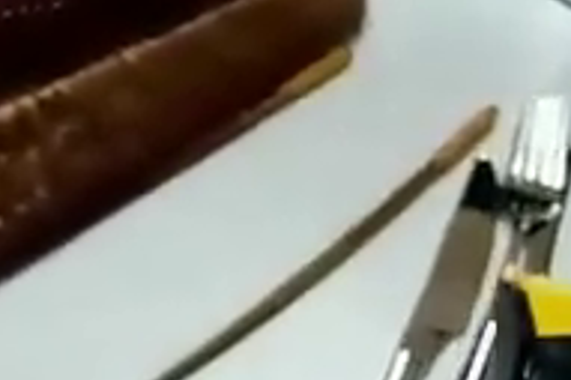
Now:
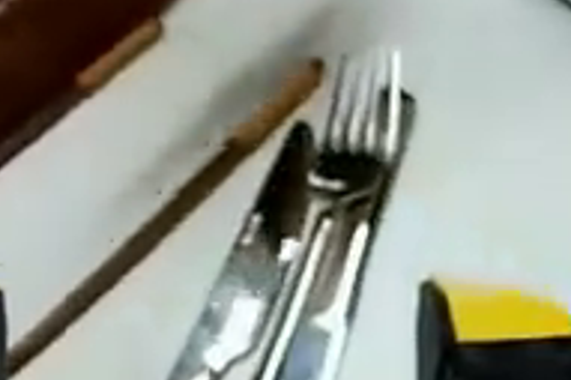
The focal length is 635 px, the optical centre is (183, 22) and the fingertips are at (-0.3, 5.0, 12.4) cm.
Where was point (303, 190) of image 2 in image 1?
[489, 216]
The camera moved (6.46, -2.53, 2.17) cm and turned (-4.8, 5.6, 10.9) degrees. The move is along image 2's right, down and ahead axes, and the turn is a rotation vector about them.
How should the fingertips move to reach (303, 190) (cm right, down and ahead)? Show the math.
Match in image 1: (489, 216)
Lens distortion: too large to triangulate
Depth by eye ≈ 20.6 cm
Right of the camera ≈ 4.0 cm
Down from the camera ≈ 5.7 cm
Offset = (right, down, depth) - fingertips = (4.0, 5.7, 20.6) - (-0.3, 5.0, 12.4) = (4.3, 0.7, 8.2) cm
Between the fingers? no
